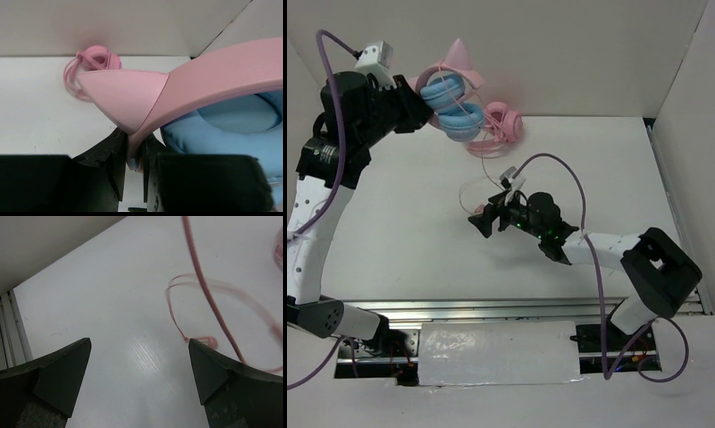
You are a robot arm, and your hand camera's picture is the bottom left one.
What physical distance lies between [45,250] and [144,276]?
36.7 cm

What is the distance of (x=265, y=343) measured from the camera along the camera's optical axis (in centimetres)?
27.1

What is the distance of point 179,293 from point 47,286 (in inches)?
14.39

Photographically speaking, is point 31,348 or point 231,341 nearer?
point 231,341

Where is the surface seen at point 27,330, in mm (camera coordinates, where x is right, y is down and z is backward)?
(-281, 24, -409)

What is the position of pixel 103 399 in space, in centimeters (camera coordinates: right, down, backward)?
(-6.9, 13.0, -28.5)

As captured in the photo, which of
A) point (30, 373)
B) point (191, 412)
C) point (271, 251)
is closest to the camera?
point (30, 373)

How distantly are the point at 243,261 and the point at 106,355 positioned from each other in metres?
0.342

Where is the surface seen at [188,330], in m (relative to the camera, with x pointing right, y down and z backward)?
(0.077, 0.017, -0.314)

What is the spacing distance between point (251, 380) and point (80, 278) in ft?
1.551

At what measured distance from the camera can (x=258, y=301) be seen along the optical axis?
0.311 metres

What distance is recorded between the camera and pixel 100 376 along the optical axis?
1.008 ft

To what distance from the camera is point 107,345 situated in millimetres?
336

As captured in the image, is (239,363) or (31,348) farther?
(31,348)

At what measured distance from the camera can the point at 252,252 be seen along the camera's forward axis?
37.2 cm

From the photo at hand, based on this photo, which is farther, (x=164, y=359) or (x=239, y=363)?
(x=164, y=359)

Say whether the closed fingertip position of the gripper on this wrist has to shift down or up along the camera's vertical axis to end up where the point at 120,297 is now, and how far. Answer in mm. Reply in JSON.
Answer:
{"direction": "up", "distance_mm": 71}

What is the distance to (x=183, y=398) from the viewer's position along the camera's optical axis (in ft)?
0.846

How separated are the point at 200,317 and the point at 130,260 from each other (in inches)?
9.79

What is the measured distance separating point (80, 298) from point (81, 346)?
322mm

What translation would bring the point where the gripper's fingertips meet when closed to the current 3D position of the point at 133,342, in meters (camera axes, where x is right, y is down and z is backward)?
(-0.016, 0.021, -0.178)

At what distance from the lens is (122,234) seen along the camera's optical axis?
0.528 m

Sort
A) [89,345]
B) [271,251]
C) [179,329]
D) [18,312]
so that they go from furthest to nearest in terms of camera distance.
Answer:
[18,312] > [271,251] > [179,329] > [89,345]

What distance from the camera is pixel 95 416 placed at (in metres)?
0.274

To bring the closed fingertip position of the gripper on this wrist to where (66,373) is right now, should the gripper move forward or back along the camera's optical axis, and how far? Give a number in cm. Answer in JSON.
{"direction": "back", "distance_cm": 4.3}

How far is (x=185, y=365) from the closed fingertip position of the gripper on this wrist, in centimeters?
16.0

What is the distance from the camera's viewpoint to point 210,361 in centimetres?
10.1
